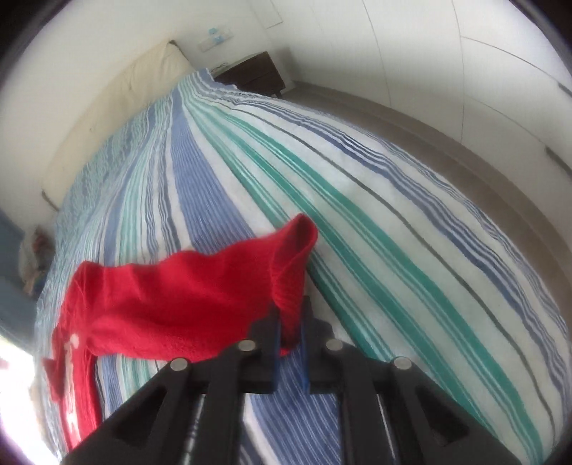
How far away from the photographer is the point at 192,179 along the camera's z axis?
0.21 m

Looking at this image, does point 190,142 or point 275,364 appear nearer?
point 275,364

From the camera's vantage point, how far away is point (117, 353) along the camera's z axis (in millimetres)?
147

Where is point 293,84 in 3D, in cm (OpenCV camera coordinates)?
(4.1, -127.9, 140.3)

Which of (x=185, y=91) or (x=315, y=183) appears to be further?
(x=185, y=91)

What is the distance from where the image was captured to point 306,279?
11.9cm

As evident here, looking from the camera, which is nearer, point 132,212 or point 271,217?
point 271,217

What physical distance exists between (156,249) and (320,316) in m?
0.18

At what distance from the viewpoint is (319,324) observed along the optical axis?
0.275 feet

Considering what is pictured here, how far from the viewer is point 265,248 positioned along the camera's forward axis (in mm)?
134

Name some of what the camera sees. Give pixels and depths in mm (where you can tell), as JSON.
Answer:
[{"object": "cream headboard", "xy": [118, 107]}, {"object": "dark nightstand", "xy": [250, 71], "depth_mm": 1043}]

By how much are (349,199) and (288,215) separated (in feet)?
0.14

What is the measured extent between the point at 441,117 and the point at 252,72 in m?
1.12

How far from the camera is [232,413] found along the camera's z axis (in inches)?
1.66

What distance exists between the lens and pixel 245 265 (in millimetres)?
133

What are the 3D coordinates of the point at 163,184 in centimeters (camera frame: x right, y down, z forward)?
(-17.1, -8.4, 25.7)

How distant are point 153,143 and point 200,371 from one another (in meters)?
0.64

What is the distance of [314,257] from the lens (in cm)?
12.3
